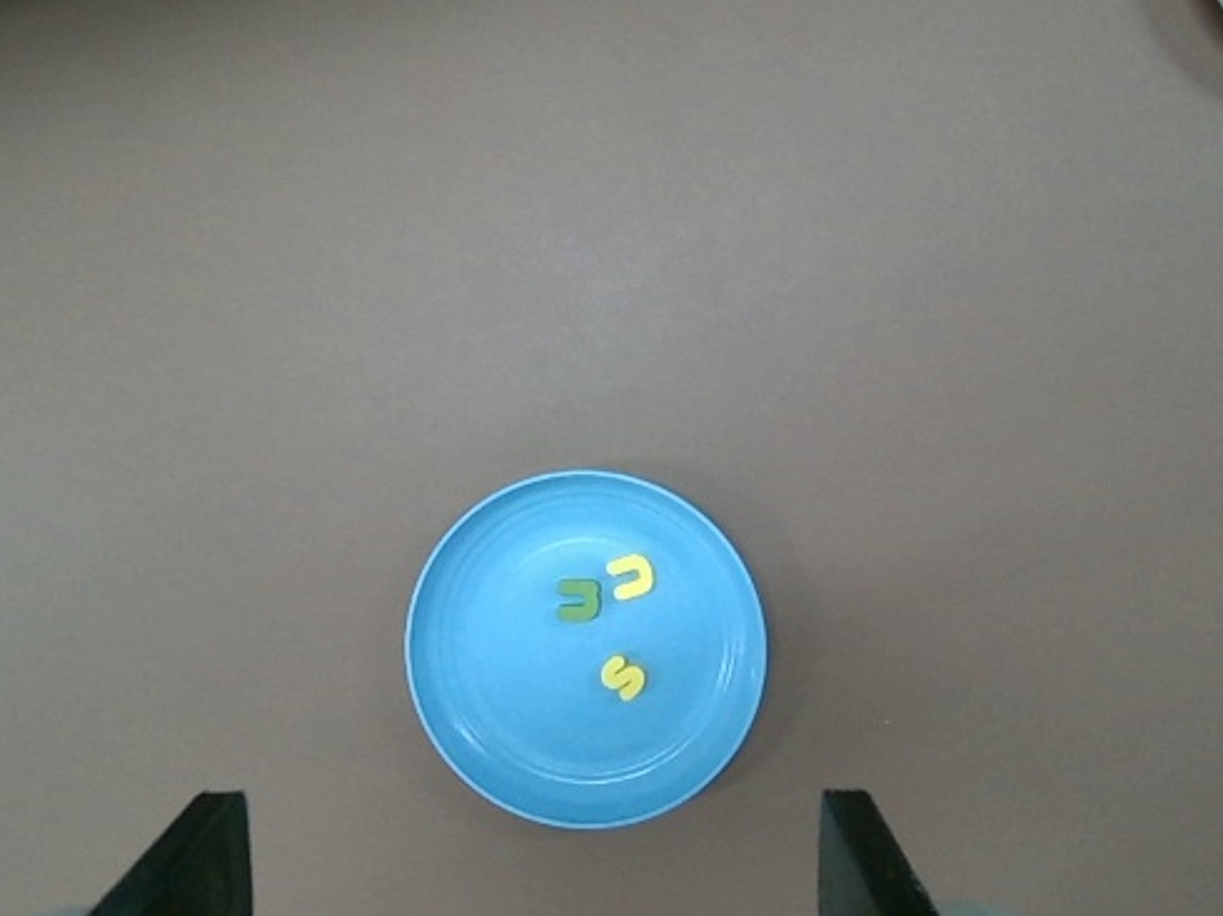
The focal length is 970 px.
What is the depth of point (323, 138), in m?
0.557
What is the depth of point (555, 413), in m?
0.552
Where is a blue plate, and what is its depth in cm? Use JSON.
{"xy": [587, 645], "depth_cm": 54.7}
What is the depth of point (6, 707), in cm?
57.5
